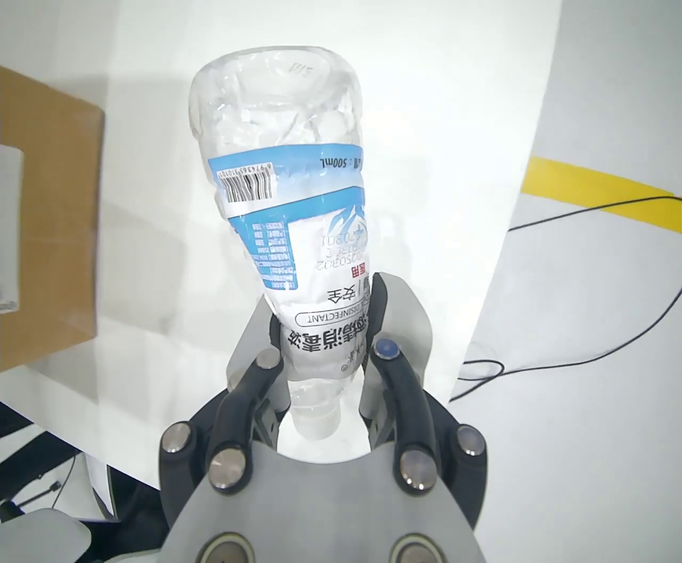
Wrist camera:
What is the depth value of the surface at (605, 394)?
73.3 centimeters.
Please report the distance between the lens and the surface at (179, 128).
20.6 centimeters.
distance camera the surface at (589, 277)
68.5 centimeters.
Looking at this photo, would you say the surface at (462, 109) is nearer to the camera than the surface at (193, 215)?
Yes.
